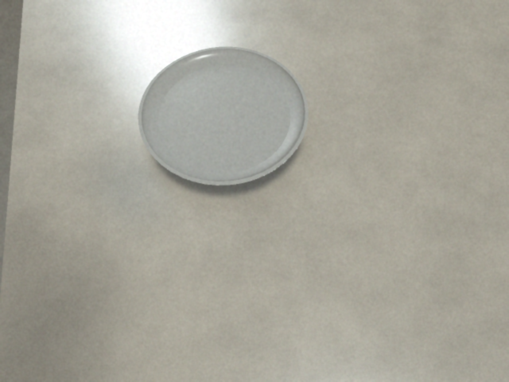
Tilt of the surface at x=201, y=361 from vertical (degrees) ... 90
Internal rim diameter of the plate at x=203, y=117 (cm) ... 17.9
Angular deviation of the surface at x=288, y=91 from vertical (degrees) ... 66
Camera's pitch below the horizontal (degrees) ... 66
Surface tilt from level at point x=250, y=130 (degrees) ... 0
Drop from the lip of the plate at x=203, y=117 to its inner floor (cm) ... 1.1
